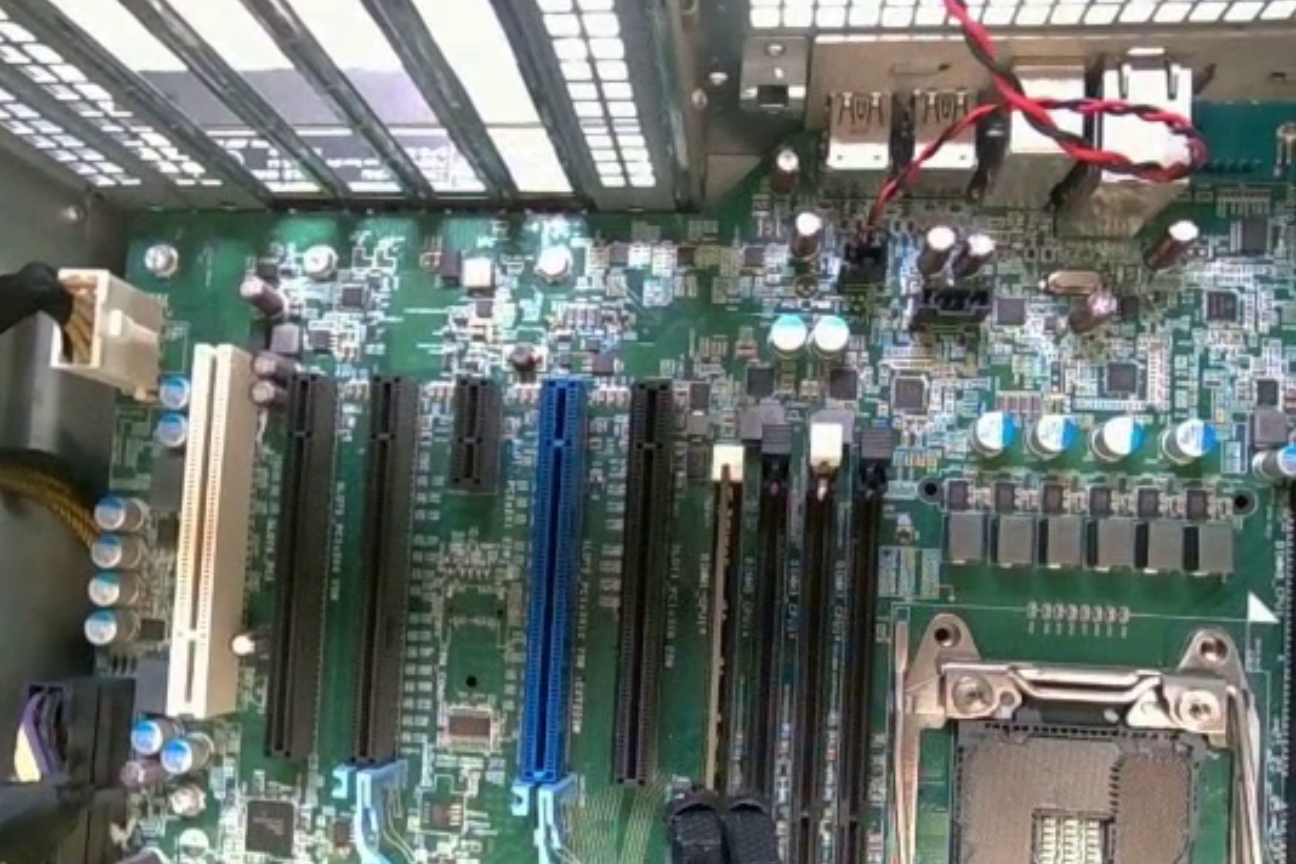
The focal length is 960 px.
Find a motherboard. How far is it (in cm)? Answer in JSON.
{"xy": [527, 525], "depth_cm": 22.3}
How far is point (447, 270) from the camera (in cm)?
22.7
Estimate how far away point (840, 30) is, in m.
0.185
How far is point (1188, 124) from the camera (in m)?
0.181
